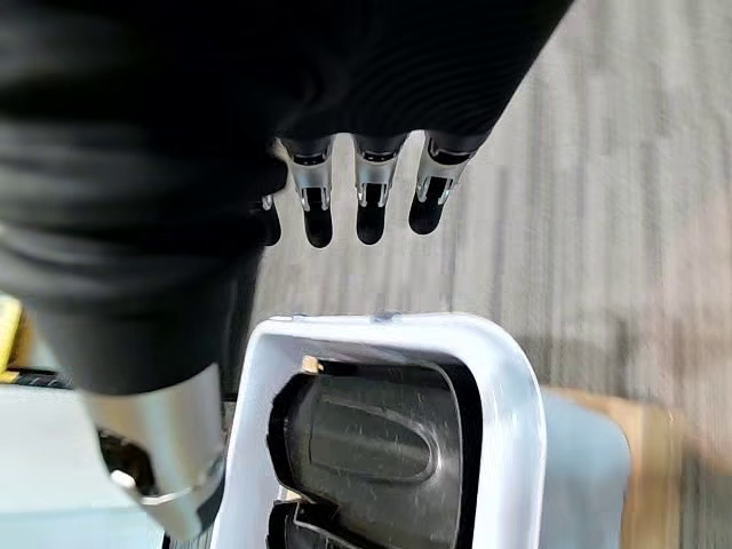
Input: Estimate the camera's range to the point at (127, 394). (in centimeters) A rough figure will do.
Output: It's 6 cm away.
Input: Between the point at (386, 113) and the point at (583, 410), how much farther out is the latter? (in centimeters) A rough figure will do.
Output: Looks like 27 cm.
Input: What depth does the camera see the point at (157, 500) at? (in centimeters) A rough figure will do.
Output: I'd estimate 8 cm.
